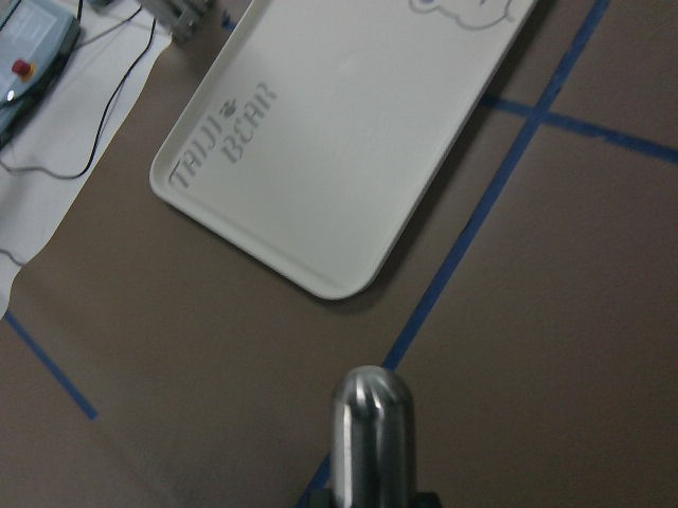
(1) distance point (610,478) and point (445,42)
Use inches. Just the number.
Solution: 12.3
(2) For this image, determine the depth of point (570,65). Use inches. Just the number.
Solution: 13.2
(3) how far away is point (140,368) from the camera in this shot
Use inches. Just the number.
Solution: 16.1
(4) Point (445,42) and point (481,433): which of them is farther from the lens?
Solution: point (445,42)
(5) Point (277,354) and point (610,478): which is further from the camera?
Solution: point (277,354)
